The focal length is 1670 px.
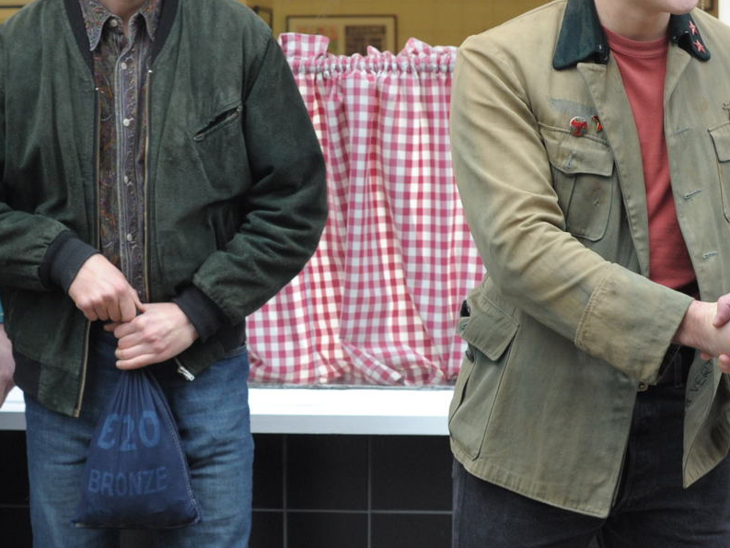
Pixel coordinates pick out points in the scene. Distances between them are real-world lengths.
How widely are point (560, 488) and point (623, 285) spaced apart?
0.39 metres

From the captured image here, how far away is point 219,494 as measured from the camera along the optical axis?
317cm

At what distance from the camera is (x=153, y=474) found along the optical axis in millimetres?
2983

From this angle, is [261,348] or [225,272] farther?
[261,348]

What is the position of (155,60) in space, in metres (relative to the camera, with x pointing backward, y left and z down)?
(-3.13, 0.40, -0.40)

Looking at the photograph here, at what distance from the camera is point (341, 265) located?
14.1 ft

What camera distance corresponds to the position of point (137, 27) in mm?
3164

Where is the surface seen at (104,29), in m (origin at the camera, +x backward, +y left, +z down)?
(-3.14, 0.50, -0.46)

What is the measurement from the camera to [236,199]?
10.5ft

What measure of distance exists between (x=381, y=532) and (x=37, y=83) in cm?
149

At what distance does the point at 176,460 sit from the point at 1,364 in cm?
67

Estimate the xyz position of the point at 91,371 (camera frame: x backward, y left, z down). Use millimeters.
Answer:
(-3114, 511, 182)

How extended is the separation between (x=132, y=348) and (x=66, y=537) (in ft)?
1.40

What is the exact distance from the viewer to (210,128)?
123 inches

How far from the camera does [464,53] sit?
115 inches

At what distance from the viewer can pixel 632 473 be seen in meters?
2.83

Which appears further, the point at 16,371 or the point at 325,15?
the point at 325,15

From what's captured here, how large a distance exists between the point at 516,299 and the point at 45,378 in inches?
37.0

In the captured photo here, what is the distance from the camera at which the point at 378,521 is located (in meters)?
4.04

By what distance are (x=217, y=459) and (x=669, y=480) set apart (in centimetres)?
85

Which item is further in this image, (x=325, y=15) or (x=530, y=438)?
(x=325, y=15)
